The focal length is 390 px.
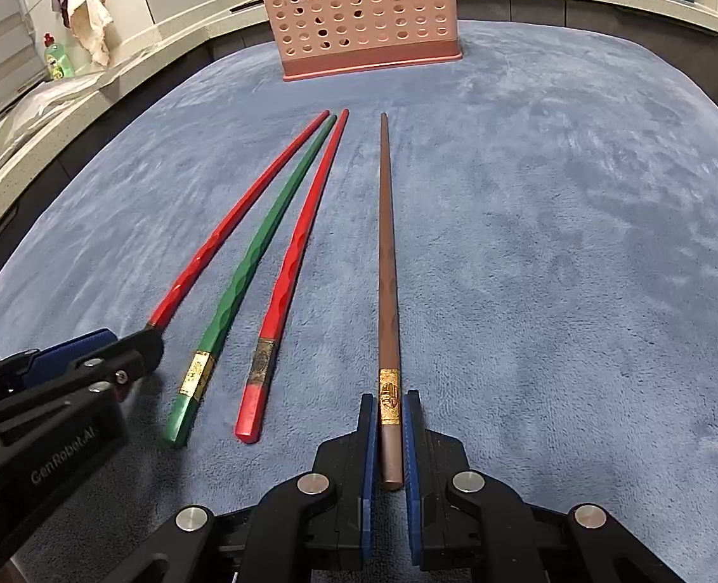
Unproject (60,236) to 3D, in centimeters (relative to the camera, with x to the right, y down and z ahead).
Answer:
(-26.3, -5.1, 26.9)

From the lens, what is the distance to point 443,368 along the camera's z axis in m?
0.13

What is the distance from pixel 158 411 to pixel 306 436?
0.221ft

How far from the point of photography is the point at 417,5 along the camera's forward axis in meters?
0.29

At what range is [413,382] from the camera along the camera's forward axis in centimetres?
13.1

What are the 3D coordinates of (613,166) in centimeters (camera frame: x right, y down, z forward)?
(14.6, -7.6, 18.7)

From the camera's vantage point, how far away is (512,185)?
187 millimetres

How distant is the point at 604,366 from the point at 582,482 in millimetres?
43

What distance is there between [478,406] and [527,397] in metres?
0.02

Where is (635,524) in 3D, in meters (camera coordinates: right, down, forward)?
(0.083, 0.070, 0.081)

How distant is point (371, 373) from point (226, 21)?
0.92 meters

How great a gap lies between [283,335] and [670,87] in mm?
407

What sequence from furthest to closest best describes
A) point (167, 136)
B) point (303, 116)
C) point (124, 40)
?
point (124, 40), point (167, 136), point (303, 116)

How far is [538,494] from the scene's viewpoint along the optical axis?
3.82 inches

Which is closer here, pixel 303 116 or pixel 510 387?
pixel 510 387

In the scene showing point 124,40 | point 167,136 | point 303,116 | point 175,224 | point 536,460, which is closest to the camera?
point 536,460

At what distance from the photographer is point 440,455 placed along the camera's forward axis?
84 millimetres

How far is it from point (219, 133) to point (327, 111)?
0.325 ft

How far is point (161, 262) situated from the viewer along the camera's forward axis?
0.20 m

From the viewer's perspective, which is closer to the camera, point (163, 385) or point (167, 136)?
point (163, 385)

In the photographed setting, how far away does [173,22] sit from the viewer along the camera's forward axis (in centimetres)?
76.6

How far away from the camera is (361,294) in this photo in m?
0.16

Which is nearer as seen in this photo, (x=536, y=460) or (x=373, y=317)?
(x=536, y=460)
